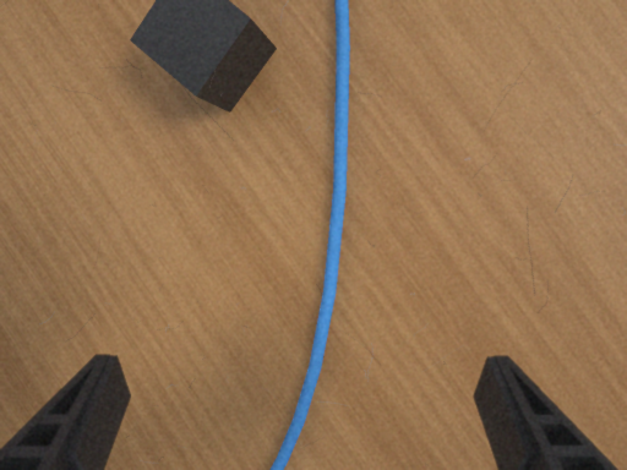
For the fingers to line up with the block at (205, 47), the hand should shift 1.3 inches left.
The side-to-side move that centers the gripper on the spot at (540, 153) is 3.4 inches right.
Measured from the fingertips, the spot at (457, 197) is 4.1 inches away.
Right now, the spot at (9, 435) is 8.0 inches from the gripper tips.
Measured along the approach axis, the fingertips are short of the block at (205, 47) by 3.9 inches.
